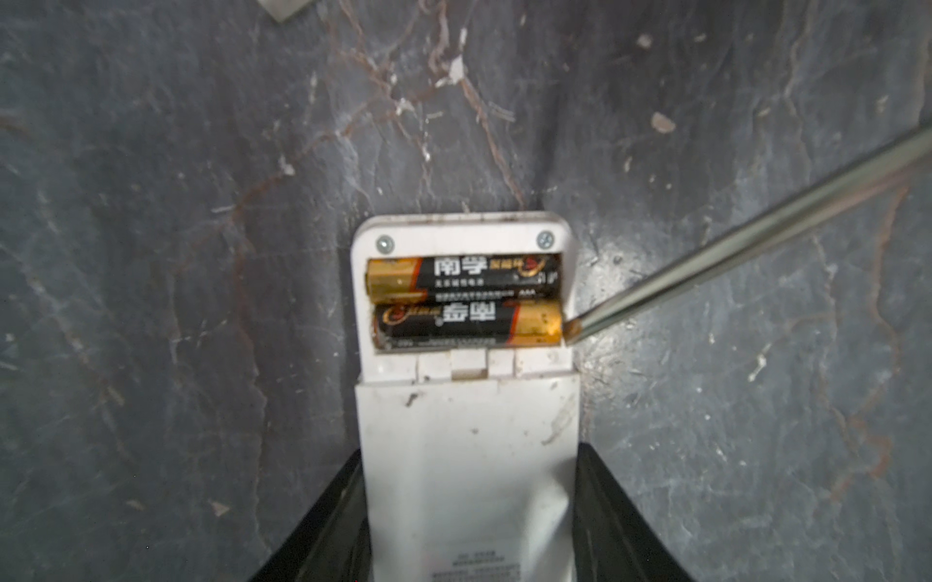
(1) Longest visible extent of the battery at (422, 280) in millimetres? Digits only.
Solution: 44
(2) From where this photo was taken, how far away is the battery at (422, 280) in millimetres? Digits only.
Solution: 74
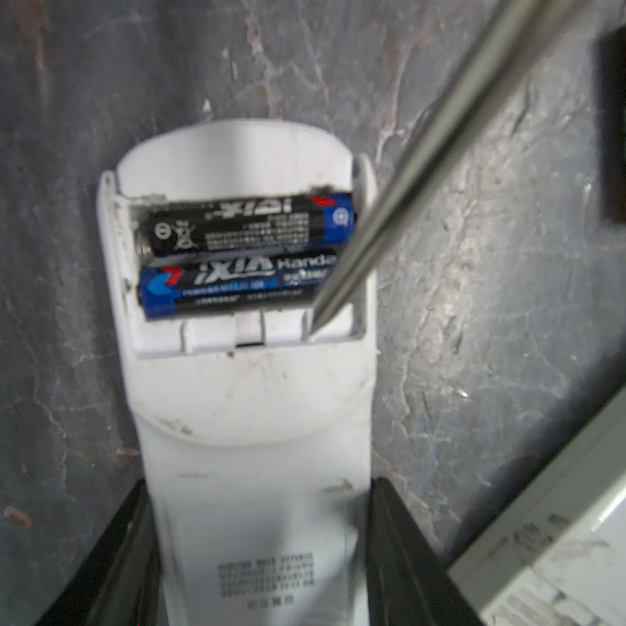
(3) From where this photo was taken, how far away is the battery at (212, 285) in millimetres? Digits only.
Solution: 73
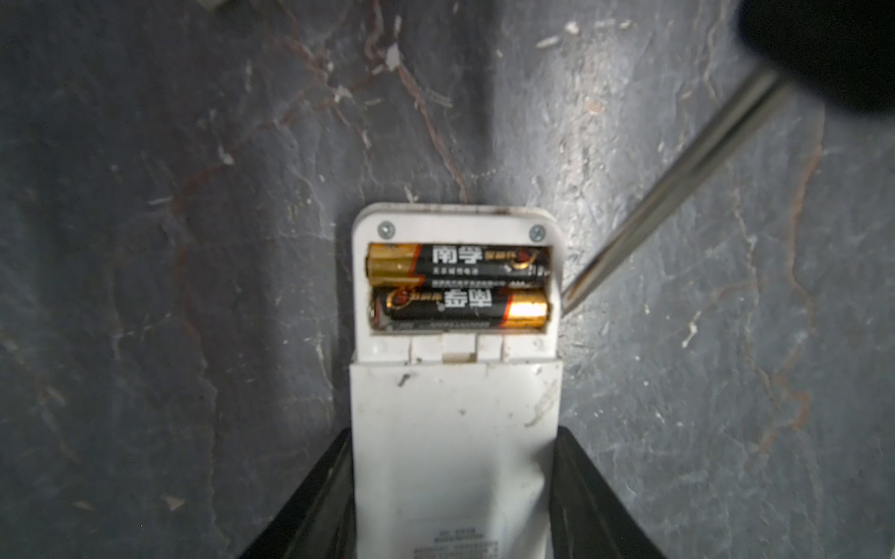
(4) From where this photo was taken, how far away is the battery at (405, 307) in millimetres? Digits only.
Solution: 75
